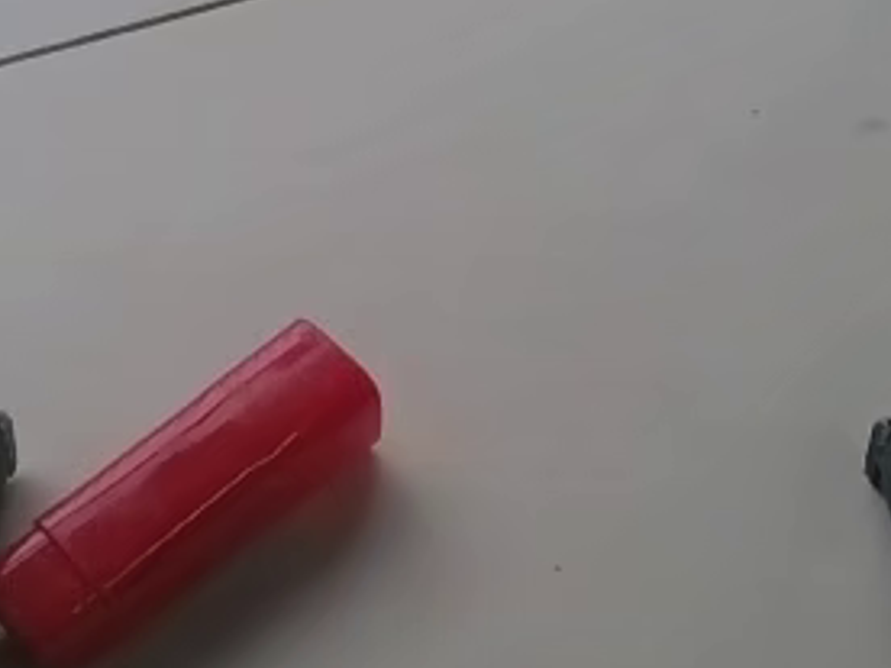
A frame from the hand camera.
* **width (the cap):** 11 mm.
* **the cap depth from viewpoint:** 92 mm.
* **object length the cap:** 33 mm.
